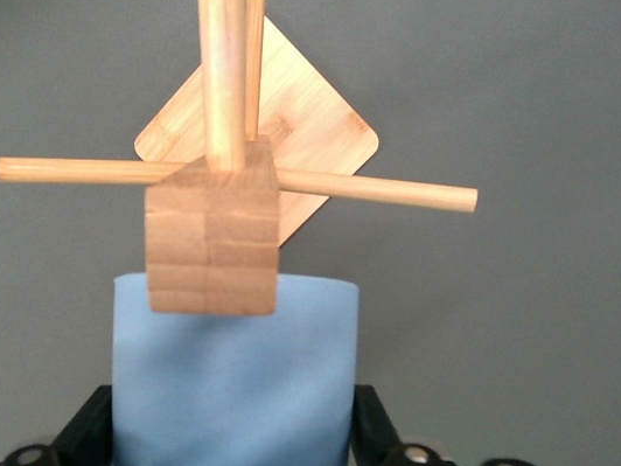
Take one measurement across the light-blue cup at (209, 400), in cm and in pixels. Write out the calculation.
Physical size ~ 6.9 cm
Opposite edges: (113, 400), (351, 400)
Size in pixels = 351 - 113 = 238 px
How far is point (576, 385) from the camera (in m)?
0.48
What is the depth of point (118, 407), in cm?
12.9
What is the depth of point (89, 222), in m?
0.43
